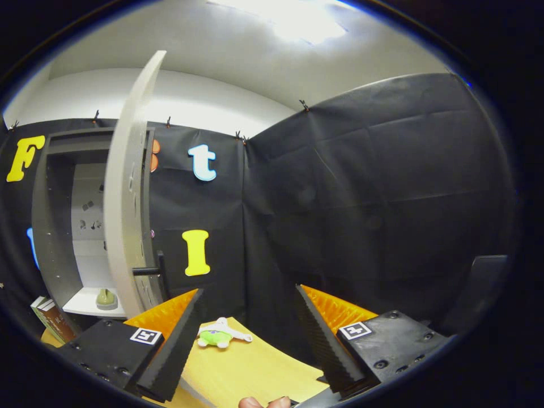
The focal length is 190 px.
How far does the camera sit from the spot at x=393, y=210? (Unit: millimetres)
It's about 603 millimetres away.
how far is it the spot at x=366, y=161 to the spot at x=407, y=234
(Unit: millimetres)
Approximately 369 millimetres.
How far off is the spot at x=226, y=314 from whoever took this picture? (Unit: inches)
Estimated at 44.6 inches.
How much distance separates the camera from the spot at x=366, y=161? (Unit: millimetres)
I'd estimate 684 millimetres.
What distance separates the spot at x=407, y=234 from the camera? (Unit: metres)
The spot at x=407, y=234 sits about 0.551 metres away.
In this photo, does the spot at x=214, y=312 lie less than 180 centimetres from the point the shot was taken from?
yes
